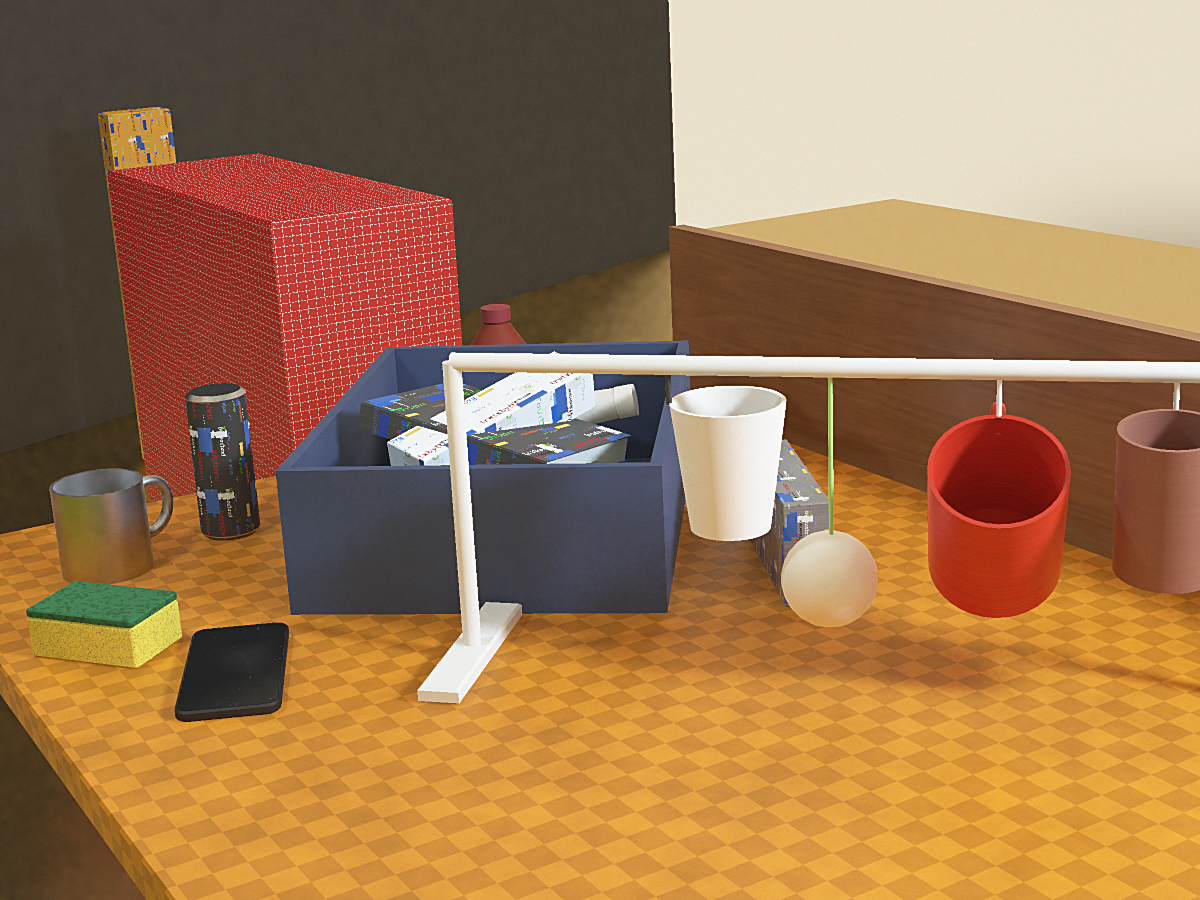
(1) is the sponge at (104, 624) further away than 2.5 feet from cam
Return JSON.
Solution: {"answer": true}
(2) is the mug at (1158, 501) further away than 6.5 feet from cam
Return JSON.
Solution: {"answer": false}
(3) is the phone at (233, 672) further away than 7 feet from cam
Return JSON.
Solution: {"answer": false}
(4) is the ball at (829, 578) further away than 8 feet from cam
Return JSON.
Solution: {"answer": false}
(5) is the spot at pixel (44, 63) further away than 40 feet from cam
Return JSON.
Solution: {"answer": false}
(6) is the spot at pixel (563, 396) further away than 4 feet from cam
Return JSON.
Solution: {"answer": true}
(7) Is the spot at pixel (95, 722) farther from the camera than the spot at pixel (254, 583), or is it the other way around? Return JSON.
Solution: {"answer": "spot at pixel (254, 583)"}
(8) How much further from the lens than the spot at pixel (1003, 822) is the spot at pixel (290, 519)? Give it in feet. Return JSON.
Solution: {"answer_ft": 1.1}
